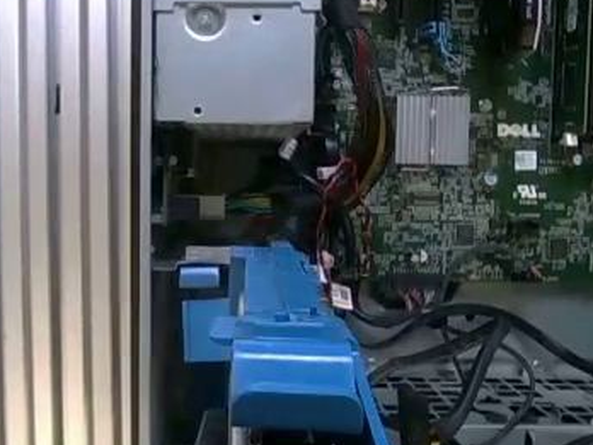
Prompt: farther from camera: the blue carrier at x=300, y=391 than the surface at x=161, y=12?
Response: no

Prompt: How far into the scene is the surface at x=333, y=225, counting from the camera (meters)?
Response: Somewhere near 0.37 meters.

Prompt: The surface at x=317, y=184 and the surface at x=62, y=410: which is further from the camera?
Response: The surface at x=62, y=410 sits farther back.

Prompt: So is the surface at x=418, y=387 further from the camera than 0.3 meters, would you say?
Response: yes

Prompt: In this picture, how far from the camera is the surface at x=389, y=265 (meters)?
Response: Its depth is about 0.42 meters.

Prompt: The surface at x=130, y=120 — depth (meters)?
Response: It's 0.41 meters away.

